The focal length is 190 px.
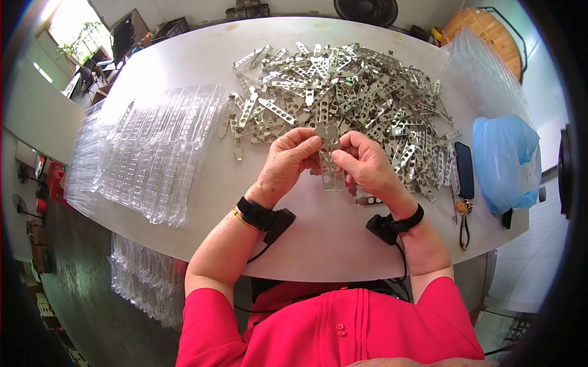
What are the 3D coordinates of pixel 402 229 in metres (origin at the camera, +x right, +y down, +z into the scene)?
(0.199, 0.099, 0.267)

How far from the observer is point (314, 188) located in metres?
0.38

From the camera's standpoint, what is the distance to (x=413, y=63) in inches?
18.74

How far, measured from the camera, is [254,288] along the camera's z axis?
1.499 feet

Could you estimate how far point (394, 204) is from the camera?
260mm

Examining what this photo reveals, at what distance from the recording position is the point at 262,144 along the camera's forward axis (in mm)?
416

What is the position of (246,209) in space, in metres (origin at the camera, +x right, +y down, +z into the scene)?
(-0.067, 0.062, 0.306)

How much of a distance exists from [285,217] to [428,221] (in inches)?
10.33

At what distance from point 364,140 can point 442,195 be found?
294 millimetres

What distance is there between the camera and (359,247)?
34.3 cm

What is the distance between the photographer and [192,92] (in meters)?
0.43

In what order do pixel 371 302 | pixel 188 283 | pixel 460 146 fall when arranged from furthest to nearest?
pixel 460 146
pixel 188 283
pixel 371 302

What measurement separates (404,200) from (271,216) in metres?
0.22

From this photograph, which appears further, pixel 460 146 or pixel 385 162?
pixel 460 146

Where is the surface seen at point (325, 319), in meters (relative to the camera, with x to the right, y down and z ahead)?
(0.056, 0.214, 0.206)

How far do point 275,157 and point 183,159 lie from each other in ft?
0.73

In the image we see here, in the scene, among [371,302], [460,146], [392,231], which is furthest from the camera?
[460,146]

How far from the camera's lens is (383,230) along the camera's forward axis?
1.020 feet

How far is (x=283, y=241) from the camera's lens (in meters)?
0.36

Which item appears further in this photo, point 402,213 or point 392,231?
point 392,231

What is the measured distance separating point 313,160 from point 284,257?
201 mm

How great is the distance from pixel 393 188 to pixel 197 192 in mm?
385

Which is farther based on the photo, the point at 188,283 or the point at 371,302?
the point at 188,283
